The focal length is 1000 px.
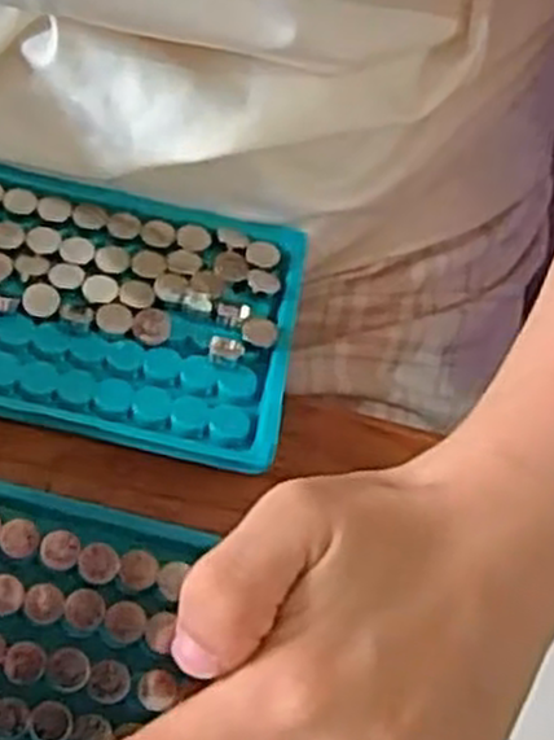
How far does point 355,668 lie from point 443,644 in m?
0.024

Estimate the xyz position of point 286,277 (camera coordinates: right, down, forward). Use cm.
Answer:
(0.2, -2.9, 33.2)

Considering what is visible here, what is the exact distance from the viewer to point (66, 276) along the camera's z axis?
308 mm

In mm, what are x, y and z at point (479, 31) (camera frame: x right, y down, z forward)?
(60, -101, 322)

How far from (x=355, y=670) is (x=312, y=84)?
0.572ft

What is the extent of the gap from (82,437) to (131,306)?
4.4 cm

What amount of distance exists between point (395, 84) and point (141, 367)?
11.6cm

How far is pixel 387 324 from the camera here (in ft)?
1.209

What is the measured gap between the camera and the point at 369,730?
0.222 m

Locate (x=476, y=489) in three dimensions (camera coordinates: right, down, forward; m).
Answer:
(0.047, 0.029, 0.248)

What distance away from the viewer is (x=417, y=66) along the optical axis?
0.326 m

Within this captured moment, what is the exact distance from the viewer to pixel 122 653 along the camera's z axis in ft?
0.891

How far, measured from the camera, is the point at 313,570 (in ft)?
0.744

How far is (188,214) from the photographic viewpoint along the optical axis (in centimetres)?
33.3

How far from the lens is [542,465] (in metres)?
0.252

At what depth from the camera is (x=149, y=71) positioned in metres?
0.296
